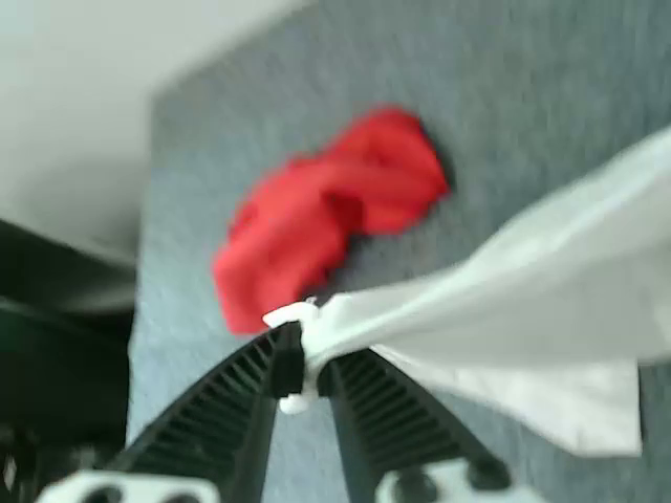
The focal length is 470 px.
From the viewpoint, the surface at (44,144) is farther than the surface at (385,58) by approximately 0.318 m.
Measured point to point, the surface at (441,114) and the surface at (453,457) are 0.312 m apart.
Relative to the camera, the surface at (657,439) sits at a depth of 0.246 m.
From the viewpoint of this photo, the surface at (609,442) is 0.258 m away.
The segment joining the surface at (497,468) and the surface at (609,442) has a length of 0.229 m.
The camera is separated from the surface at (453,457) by 0.082 m.
